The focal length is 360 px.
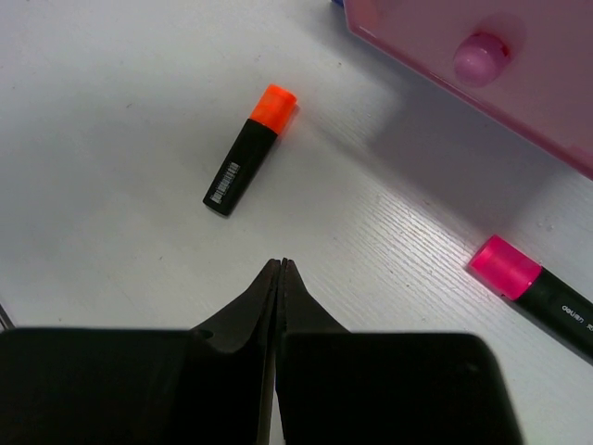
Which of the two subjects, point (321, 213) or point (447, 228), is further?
point (321, 213)

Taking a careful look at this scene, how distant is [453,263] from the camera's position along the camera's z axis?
9.31 inches

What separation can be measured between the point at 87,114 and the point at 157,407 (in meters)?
0.373

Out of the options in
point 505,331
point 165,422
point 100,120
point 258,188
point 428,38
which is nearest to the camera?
point 165,422

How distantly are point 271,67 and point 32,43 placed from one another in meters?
0.266

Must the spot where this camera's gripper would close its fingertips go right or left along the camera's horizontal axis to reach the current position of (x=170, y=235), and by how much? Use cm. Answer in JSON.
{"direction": "left", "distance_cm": 9.4}

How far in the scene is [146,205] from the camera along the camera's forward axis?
0.299 metres

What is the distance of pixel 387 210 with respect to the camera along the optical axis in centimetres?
25.3

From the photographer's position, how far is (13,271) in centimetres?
31.8

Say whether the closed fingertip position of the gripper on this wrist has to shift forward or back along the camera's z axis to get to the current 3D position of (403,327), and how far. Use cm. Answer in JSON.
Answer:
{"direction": "forward", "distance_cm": 8.6}

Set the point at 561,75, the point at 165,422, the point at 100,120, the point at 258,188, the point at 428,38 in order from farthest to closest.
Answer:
the point at 100,120 > the point at 258,188 > the point at 428,38 > the point at 561,75 > the point at 165,422

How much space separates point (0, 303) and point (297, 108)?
30.7cm

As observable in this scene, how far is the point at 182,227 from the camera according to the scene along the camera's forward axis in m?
0.287

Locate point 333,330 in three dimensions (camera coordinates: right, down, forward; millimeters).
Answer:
(8, 22, 77)

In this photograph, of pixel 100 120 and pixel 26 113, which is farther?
pixel 26 113

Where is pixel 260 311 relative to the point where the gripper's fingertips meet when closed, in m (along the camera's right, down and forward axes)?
(-0.003, 0.004, -0.059)

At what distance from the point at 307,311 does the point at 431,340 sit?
59 mm

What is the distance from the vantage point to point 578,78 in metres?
0.121

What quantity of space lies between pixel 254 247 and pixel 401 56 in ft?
0.521

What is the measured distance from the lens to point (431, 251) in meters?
0.241

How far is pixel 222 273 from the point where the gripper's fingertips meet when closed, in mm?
133

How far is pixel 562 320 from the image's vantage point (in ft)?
0.670

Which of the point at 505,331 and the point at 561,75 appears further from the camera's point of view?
the point at 505,331

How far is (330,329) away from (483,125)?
0.229 metres

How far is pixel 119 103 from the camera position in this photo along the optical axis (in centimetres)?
32.7

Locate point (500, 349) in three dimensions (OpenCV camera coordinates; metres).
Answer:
(0.125, 0.075, 0.221)

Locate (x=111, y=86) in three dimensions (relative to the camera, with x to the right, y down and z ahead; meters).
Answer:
(-0.171, -0.131, 0.333)
